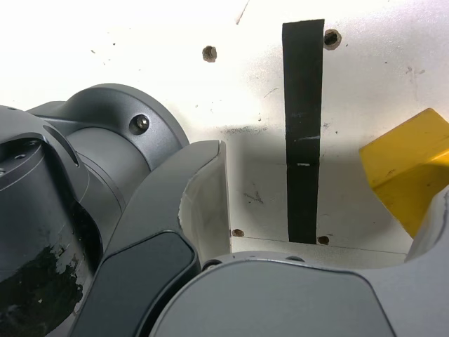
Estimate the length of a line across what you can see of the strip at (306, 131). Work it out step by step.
Actual size ≈ 1.9 cm
Opposite edges: (285, 131), (319, 132)
Size in pixels = sqrt((319 - 285)^2 + (132 - 131)^2) = 34 px
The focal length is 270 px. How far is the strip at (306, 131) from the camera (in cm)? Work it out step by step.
Depth = focal length * actual size / size in pixels = 270 * 1.9 / 34 = 15.1 cm
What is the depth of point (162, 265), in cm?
6.6
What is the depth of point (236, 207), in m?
0.21
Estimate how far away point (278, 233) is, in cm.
20.9
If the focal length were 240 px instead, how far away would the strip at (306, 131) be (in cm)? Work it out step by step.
Depth = focal length * actual size / size in pixels = 240 * 1.9 / 34 = 13.4 cm
